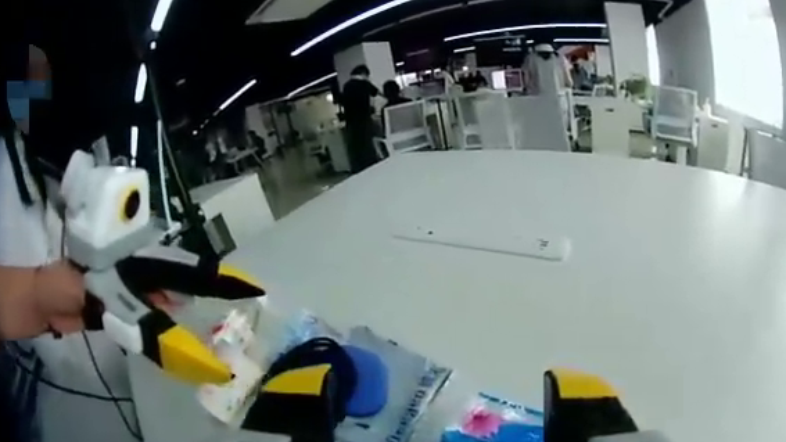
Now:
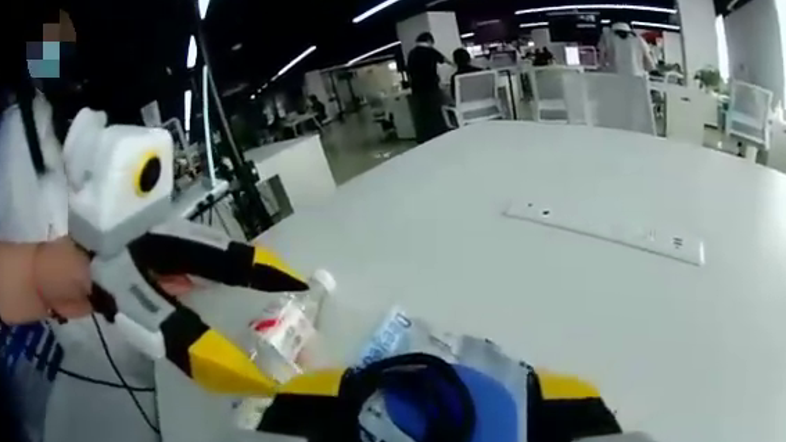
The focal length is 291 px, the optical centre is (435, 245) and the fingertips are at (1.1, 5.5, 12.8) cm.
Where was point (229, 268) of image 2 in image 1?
[197, 281]
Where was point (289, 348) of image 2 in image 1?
[237, 345]
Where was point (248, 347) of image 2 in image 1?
[208, 343]
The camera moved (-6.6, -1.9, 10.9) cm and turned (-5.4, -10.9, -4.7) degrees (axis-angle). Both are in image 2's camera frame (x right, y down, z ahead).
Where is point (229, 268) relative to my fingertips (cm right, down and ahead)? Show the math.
Match in image 1: (197, 281)
Lens distortion: too large to triangulate
Depth by eye ≈ 16.8 cm
Right of the camera ≈ -14.5 cm
Down from the camera ≈ 1.6 cm
Offset = (right, down, depth) − fingertips = (-14.5, 1.6, 16.8) − (1.1, 5.5, 12.8) = (-15.6, -3.9, 4.0) cm
Between the fingers? no
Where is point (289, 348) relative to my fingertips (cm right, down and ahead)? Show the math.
Match in image 1: (237, 345)
Lens distortion: too large to triangulate
Depth by eye ≈ 24.7 cm
Right of the camera ≈ -14.3 cm
Down from the camera ≈ 10.1 cm
Offset = (right, down, depth) − fingertips = (-14.3, 10.1, 24.7) − (1.1, 5.5, 12.8) = (-15.4, 4.6, 11.9) cm
Between the fingers? no
